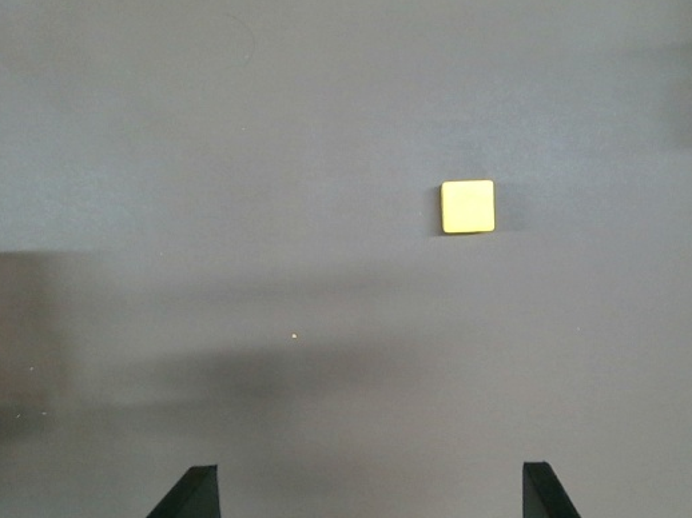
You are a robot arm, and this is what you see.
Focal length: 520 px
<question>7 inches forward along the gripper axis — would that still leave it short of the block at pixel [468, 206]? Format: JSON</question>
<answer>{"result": true}</answer>
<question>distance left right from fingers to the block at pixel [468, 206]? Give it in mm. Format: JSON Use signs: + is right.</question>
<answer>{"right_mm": 75}</answer>
